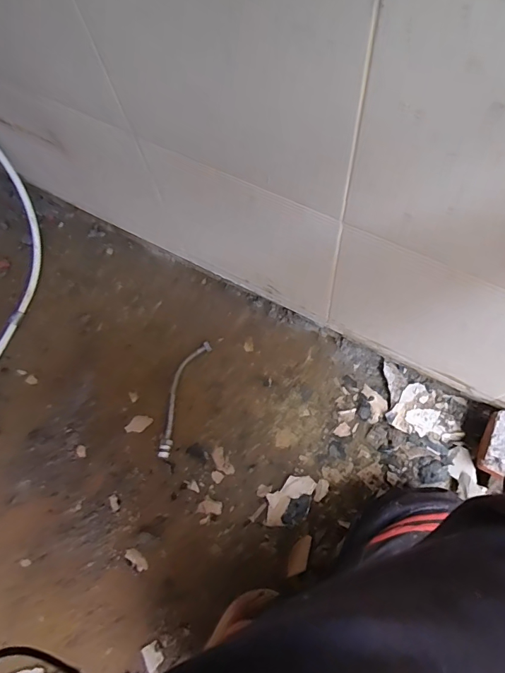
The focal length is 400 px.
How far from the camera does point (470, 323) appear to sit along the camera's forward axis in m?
0.544

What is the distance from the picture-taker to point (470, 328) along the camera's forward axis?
1.822 feet

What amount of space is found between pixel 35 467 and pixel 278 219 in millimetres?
623

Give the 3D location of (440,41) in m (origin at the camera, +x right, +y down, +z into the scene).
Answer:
(0.135, -0.211, 0.276)

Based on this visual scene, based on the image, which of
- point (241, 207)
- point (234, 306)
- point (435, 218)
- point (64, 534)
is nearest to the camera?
point (435, 218)

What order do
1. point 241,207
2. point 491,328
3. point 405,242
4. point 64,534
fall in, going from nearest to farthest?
point 405,242
point 491,328
point 241,207
point 64,534

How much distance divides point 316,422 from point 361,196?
470 mm

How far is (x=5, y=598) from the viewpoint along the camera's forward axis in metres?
0.707

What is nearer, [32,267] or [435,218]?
[435,218]

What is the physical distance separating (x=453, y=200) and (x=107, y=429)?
0.699 meters

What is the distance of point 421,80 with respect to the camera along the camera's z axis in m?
0.306

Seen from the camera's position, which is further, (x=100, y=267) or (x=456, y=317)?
(x=100, y=267)

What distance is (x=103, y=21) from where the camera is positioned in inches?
18.34

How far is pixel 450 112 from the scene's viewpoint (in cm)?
31.1

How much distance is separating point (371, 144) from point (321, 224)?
0.151 meters

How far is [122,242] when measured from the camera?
968mm

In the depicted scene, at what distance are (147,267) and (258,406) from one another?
41.4 centimetres

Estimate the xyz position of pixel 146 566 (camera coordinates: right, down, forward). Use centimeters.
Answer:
(-17.7, 39.2, 70.6)

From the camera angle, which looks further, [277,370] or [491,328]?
[277,370]

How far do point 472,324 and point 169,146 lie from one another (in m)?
0.522

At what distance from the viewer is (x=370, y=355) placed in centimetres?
80.8

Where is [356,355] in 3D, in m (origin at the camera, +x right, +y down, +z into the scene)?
(0.216, 0.039, 0.812)

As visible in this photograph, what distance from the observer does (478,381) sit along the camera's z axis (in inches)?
25.56
